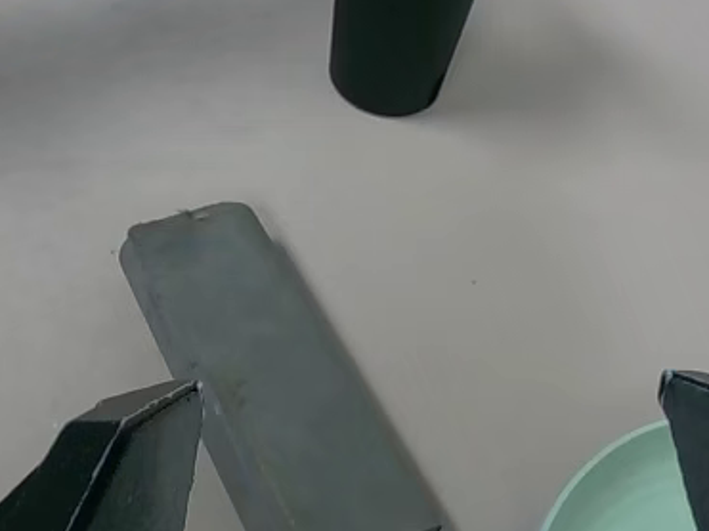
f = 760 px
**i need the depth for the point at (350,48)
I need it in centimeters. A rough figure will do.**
37 cm

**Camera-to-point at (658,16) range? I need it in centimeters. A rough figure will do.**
46 cm

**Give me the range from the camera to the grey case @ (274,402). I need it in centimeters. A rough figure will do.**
25 cm

